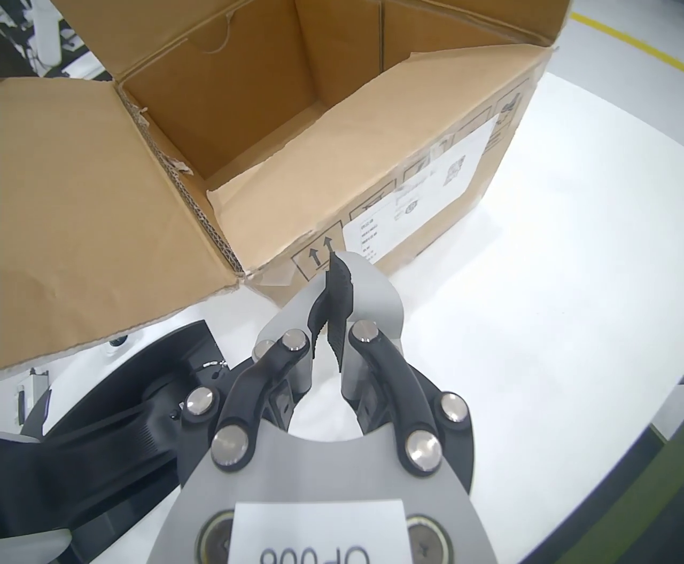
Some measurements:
(1) Compare the depth of the spot at pixel [370, 314] and the spot at pixel [458, 421]. Which is farther?
Solution: the spot at pixel [370, 314]
(2) what is the distance from camera to the spot at pixel [69, 400] minus the distance to the spot at pixel [551, 226]
Roughly is fine. Don't use digits.
Solution: thirty-three centimetres
(3) How far is the spot at pixel [532, 419] from me, looking through this camera? Roughly is fine. Don't use digits.
Solution: twenty centimetres
(4) Please tell me the depth of the spot at pixel [513, 431] as seen from the camera. Roughly is fine. Don't use digits.
Solution: twenty centimetres
(5) What distance separates the spot at pixel [150, 334] from the spot at pixel [532, 419]? Roughly is fine. Don't use digits.
Solution: seventy-three centimetres
(6) What depth does the camera see the spot at pixel [150, 334] at? Roughly is fine. Don't use digits.
Solution: sixty-one centimetres
